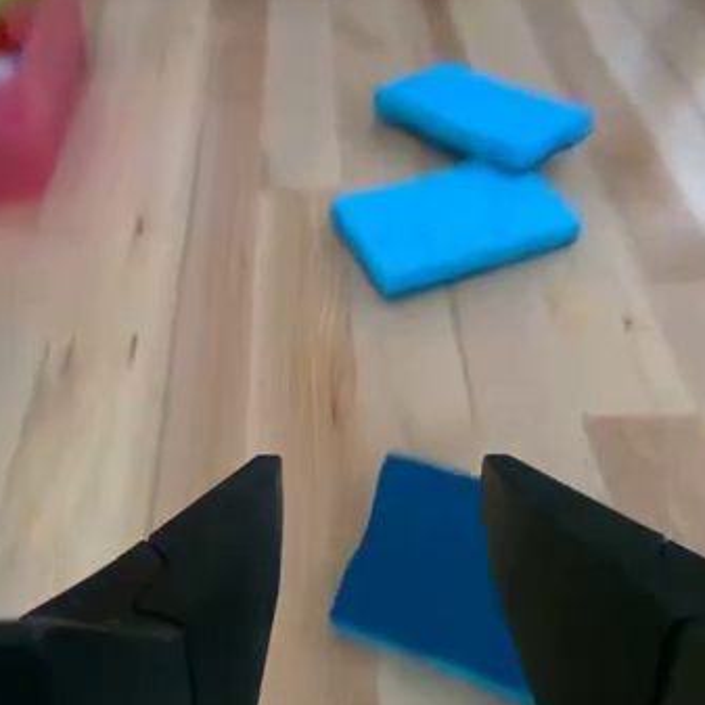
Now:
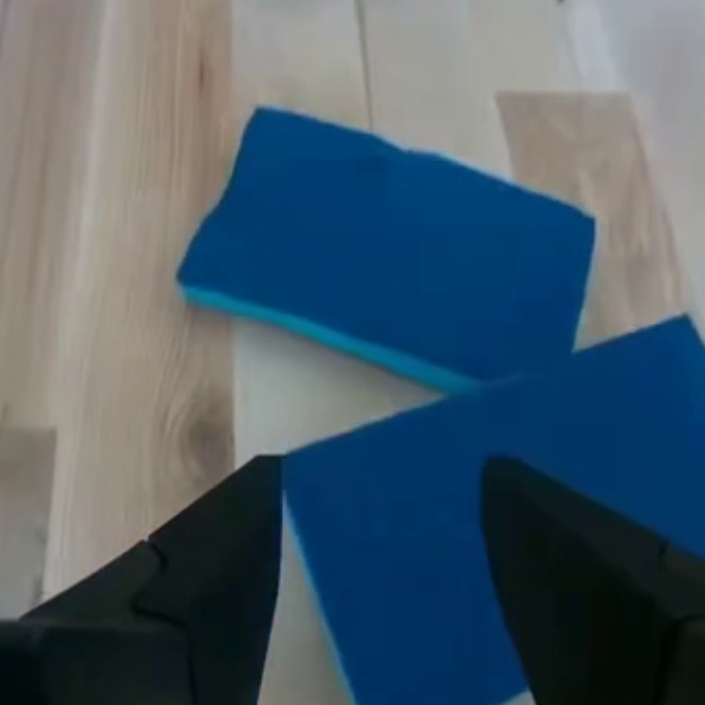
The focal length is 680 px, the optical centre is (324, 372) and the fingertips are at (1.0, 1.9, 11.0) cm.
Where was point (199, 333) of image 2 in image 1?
[349, 668]
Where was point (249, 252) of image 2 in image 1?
[382, 589]
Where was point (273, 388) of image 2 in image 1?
out of view
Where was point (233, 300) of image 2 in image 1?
[371, 636]
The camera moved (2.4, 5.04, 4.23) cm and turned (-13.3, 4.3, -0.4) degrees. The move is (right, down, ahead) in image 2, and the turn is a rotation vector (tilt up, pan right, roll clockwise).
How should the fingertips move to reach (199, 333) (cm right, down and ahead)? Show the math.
Same point in image 1: (349, 668)
Lens distortion: small
Without the rotation = (349, 668) rotated by (13.3, -4.3, 0.4) degrees = (296, 495)
Disparity in y = 495 - 333 = 162 px
Pixels from centre = 495 - 372 = 123 px
Depth = (focal length * move down - pixels from centre * move ahead) / disparity = (680 * 5.04 - 123 * 4.23) / 162 = (3427.2 - 520.29) / 162 = 2906.91 / 162 = 17.9 cm
Right of the camera = (x - centre x) * depth / focal length = (199 - 324) * 17.9 / 680 = -3.3 cm
Down from the camera = (y - centre y) * depth / focal length = (333 - 372) * 17.9 / 680 = -1.0 cm
Offset = (right, down, depth) - fingertips = (-3.3, -1.0, 17.9) - (1.0, 1.9, 11.0) = (-4.3, -2.9, 6.9) cm
Is that point where the fingertips would close? no
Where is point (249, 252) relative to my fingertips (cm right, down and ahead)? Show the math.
Same point in image 1: (382, 589)
Lens distortion: small
Without the rotation = (382, 589) rotated by (13.3, -4.3, 0.4) degrees = (328, 424)
Disparity in y = 424 - 252 = 172 px
Pixels from centre = 424 - 372 = 52 px
Depth = (focal length * move down - pixels from centre * move ahead) / disparity = (680 * 5.04 - 52 * 4.23) / 172 = (3427.2 - 219.96) / 172 = 3207.24 / 172 = 18.6 cm
Right of the camera = (x - centre x) * depth / focal length = (249 - 324) * 18.6 / 680 = -2.1 cm
Down from the camera = (y - centre y) * depth / focal length = (252 - 372) * 18.6 / 680 = -3.3 cm
Offset = (right, down, depth) - fingertips = (-2.1, -3.3, 18.6) - (1.0, 1.9, 11.0) = (-3.1, -5.2, 7.6) cm
Is that point where the fingertips would close? no
